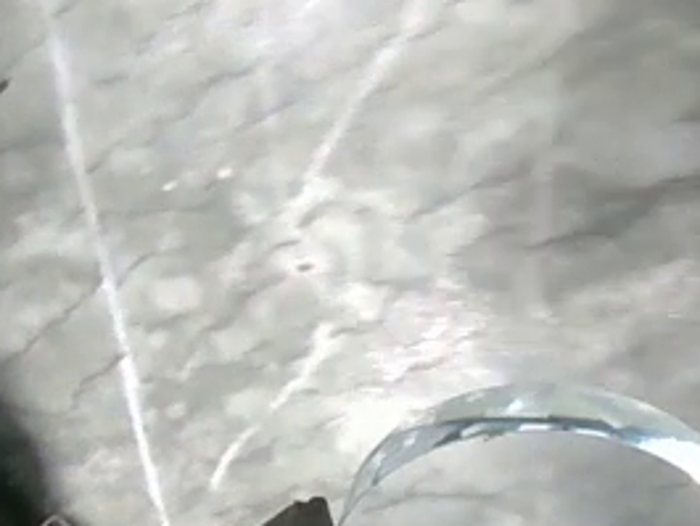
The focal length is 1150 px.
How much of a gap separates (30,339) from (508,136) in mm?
100

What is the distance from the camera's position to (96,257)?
20.1 centimetres

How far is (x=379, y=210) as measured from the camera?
0.174 meters

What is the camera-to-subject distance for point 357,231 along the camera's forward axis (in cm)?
17.7

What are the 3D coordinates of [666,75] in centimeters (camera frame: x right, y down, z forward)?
(4.1, -2.4, 14.6)

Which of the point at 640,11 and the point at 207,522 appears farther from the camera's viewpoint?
the point at 207,522

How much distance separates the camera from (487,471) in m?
0.137

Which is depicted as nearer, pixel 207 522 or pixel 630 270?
pixel 630 270

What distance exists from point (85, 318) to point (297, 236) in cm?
4.7

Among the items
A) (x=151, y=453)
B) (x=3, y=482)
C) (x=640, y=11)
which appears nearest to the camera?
(x=640, y=11)

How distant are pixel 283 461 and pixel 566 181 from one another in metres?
0.077

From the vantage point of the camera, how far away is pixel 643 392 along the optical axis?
0.168 metres

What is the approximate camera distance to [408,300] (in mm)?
179

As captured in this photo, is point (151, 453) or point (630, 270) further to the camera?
point (151, 453)

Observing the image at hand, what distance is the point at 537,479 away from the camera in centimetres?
13.5

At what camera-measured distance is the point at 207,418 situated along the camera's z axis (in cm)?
20.7

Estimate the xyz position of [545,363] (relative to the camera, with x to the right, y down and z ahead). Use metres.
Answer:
(0.030, 0.015, 0.173)

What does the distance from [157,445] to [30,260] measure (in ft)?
0.126

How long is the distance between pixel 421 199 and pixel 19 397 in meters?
0.095

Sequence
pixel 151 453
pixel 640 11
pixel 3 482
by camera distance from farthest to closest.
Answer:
pixel 3 482 → pixel 151 453 → pixel 640 11

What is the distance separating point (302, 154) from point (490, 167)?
2.9 cm

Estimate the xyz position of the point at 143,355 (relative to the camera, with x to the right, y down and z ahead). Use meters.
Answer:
(-0.034, 0.016, 0.207)

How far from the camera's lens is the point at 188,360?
20.3 cm
